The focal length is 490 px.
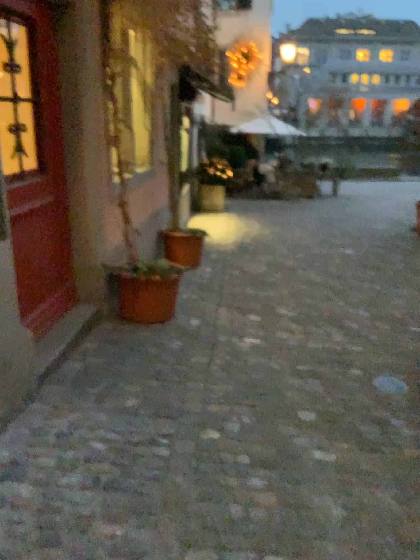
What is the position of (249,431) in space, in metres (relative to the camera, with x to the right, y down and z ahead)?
(0.18, 0.68, 2.23)

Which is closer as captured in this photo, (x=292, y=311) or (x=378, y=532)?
(x=378, y=532)

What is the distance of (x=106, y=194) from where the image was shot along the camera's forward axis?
11.4ft

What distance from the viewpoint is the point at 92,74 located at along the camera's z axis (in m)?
3.13

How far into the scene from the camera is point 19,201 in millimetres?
2591

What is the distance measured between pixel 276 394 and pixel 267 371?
0.28 metres

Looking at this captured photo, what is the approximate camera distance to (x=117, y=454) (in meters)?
2.02

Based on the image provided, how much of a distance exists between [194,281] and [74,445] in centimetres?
271

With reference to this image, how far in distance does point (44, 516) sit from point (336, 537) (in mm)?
974

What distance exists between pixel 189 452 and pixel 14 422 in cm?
80

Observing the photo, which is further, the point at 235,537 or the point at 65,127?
the point at 65,127

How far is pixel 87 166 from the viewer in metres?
3.25

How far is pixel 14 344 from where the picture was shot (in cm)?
225

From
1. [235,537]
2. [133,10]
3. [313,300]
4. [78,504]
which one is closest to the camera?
[235,537]

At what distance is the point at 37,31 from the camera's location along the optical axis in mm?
2729

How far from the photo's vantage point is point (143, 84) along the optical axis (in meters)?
4.56

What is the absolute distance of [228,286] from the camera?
15.0 ft

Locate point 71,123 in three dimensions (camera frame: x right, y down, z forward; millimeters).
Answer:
(-881, -1000, 3125)

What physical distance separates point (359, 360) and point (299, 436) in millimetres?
1015

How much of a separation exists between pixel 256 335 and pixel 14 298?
170cm

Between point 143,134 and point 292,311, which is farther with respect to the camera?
point 143,134

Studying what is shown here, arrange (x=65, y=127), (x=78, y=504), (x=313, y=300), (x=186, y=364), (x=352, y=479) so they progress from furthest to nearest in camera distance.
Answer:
(x=313, y=300) > (x=65, y=127) > (x=186, y=364) > (x=352, y=479) > (x=78, y=504)

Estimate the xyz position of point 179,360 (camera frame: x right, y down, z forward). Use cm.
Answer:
(-18, 48, 294)
